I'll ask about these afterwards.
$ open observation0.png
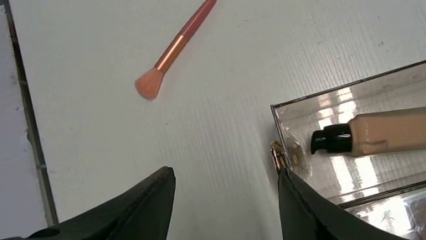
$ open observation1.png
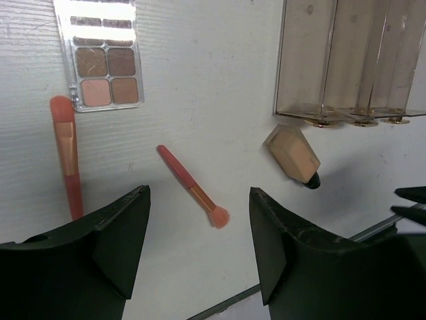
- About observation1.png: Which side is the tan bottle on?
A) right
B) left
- A
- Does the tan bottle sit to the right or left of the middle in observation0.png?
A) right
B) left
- A
